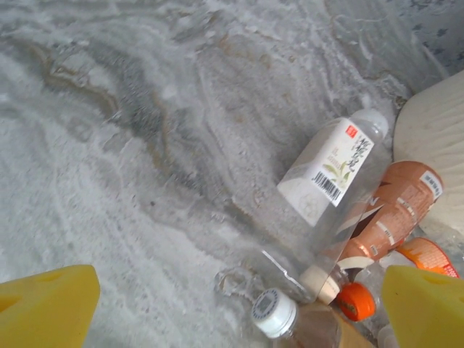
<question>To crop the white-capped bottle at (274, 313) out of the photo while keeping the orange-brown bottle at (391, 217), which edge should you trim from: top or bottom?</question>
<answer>bottom</answer>
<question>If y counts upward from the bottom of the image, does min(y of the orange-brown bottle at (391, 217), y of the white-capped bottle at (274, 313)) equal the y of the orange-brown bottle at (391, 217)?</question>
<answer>no</answer>
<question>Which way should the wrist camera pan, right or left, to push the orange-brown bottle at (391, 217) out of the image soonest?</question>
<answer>left</answer>
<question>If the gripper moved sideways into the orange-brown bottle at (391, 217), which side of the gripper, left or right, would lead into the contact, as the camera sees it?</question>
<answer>right</answer>
